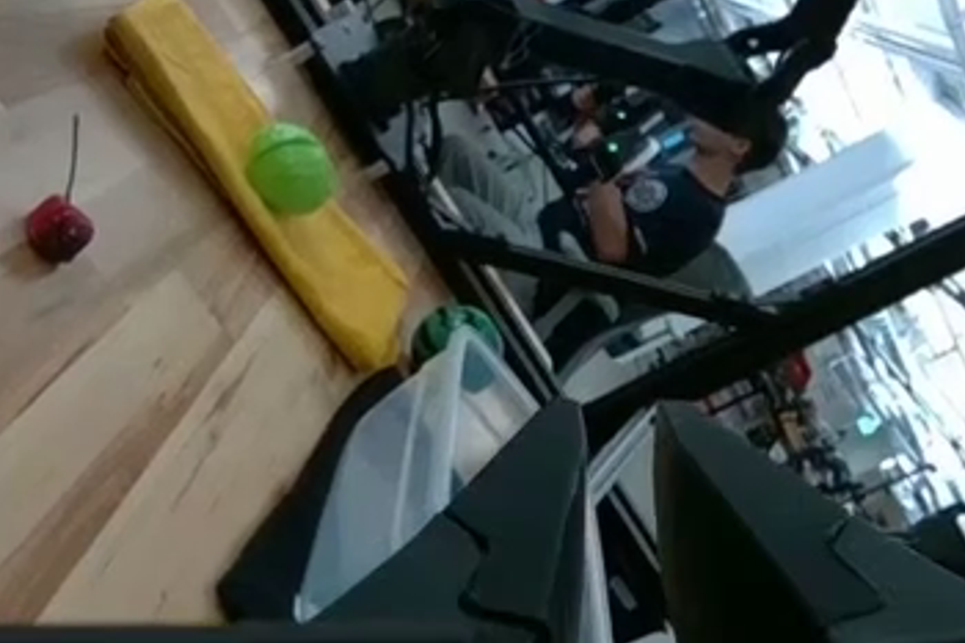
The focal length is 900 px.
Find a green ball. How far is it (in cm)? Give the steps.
Location: (290, 175)
Opposite edges: (246, 169), (334, 169)
Size in the image = 334 - 246 = 88 px
Physical size ≈ 4.9 cm
Distance = focal length · physical size / size in the image = 900 · 4.9 / 88 = 50.1 cm
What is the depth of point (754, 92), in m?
0.760
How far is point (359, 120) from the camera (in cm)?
73.3
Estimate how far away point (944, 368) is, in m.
4.678
